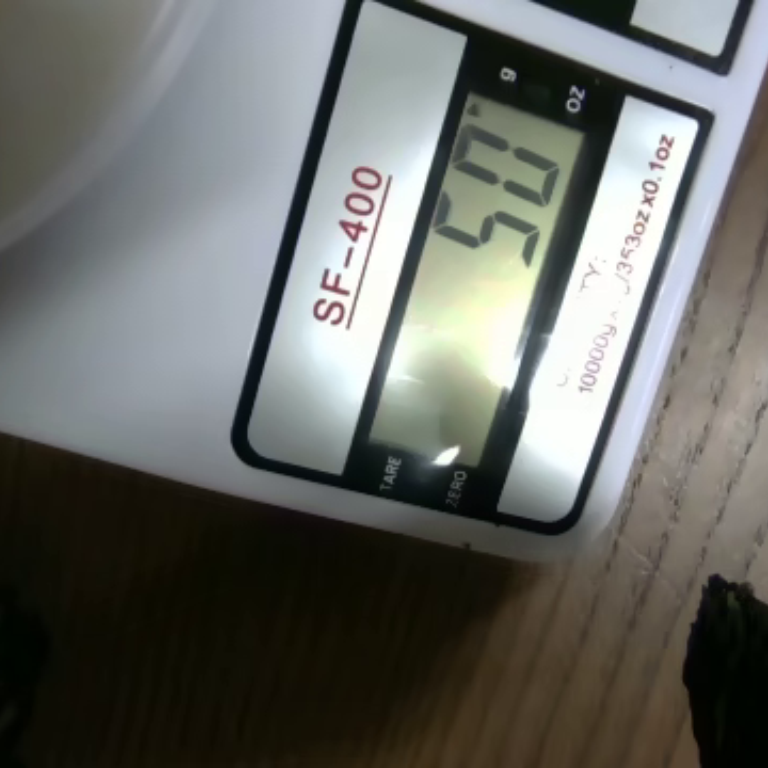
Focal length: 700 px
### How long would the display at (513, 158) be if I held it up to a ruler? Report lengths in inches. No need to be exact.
Roughly 2 inches.

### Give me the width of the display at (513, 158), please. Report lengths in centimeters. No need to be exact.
Roughly 2 centimeters.

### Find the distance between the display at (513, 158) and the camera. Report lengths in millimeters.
Roughly 100 millimeters.

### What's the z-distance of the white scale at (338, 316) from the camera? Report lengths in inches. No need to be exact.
Roughly 4 inches.

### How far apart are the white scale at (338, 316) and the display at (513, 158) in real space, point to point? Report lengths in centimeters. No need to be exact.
Roughly 3 centimeters.

